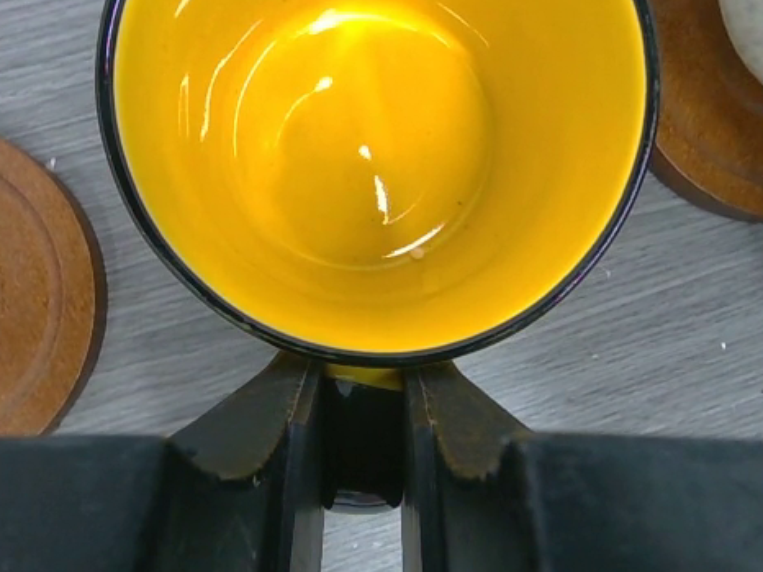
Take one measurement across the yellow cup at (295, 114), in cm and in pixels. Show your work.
Actual span ~ 8.6 cm
Edge pixels: (100, 114), (655, 114)
Span in the image = 655 - 100 = 555 px
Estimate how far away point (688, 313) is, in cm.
21.2
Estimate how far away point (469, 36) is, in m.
0.13
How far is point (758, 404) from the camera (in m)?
0.21
